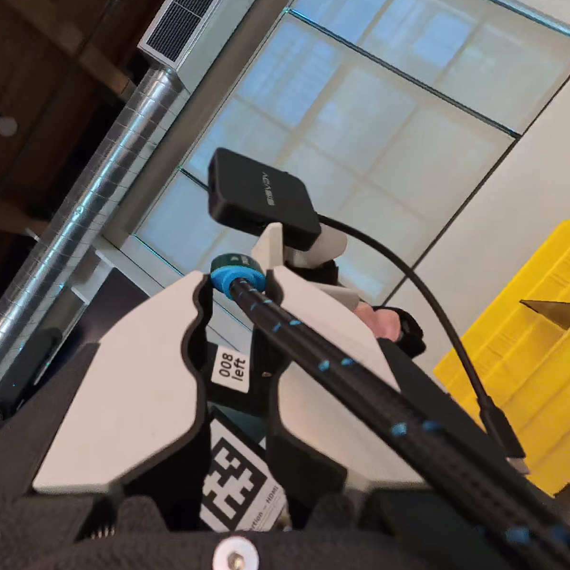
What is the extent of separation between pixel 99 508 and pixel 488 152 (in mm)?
3356

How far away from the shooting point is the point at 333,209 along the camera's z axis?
10.171 ft

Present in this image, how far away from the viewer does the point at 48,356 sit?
1594 mm

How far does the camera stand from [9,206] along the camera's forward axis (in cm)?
260.5

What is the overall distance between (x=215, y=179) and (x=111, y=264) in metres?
2.945

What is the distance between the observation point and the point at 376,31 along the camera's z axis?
311.2cm

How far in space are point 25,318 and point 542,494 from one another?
3122 mm

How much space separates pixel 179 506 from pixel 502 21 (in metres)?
3.645

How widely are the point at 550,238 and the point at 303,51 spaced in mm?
3245

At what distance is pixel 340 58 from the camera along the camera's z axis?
10.319 feet

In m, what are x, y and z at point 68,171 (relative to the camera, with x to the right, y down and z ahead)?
(-1.791, -0.922, 2.974)

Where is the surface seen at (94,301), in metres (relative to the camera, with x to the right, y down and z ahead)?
(-0.872, 0.077, 1.639)

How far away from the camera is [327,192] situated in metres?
3.113

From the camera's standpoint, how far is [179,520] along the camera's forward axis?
738 millimetres

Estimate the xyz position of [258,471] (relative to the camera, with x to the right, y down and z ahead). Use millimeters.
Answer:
(-75, 469, 946)

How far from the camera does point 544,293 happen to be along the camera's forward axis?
1.680ft

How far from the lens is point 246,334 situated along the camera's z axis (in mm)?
3063
